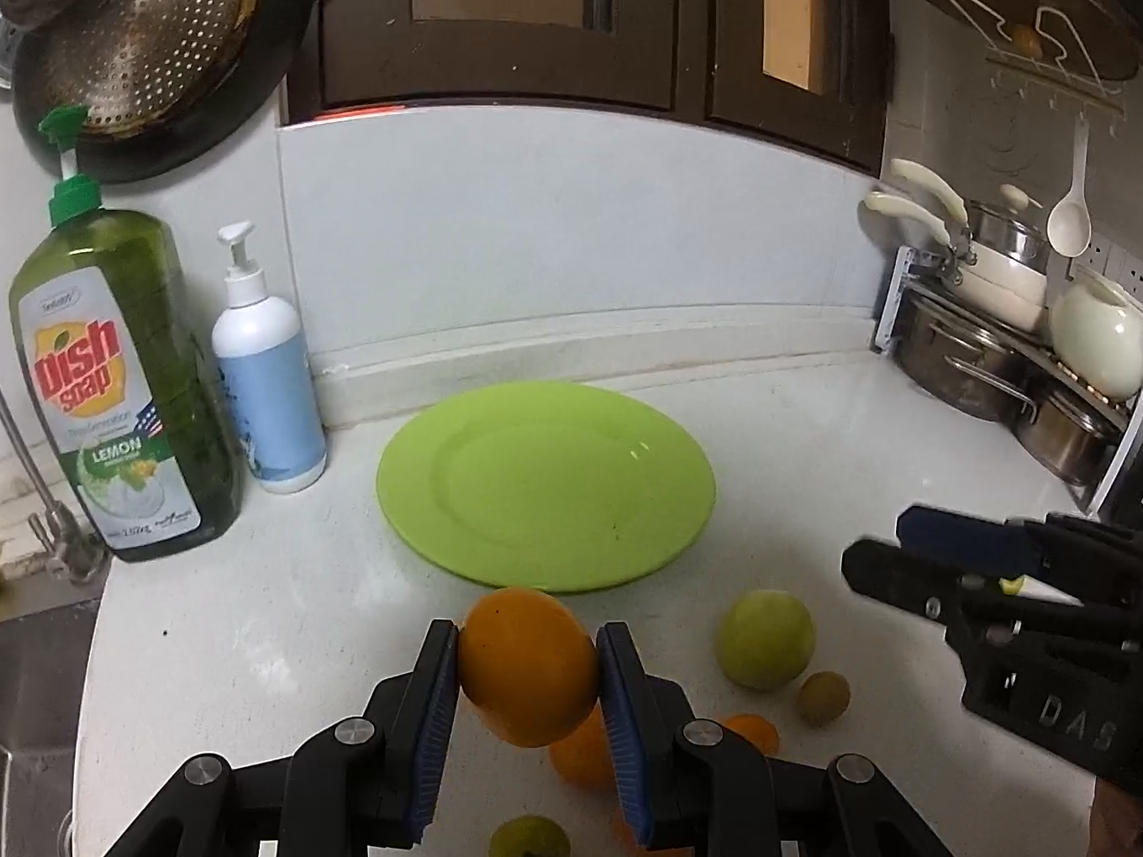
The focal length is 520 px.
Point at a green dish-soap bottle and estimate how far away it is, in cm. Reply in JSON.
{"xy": [111, 360], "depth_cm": 20.3}
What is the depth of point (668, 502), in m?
0.322
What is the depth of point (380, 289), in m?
0.368
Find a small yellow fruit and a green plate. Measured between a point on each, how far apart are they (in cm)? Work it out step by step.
Small yellow fruit: pixel (825, 695), depth ≈ 20.3 cm
Green plate: pixel (550, 486), depth ≈ 34.4 cm
Difference in the image plane ≈ 16.2 cm
Depth difference = 34.4 - 20.3 = 14.1 cm
Total distance = √(difference in the image plane² + depth difference²) = √(16.2² + 14.1²) = 21.5 cm
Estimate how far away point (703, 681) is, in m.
0.235
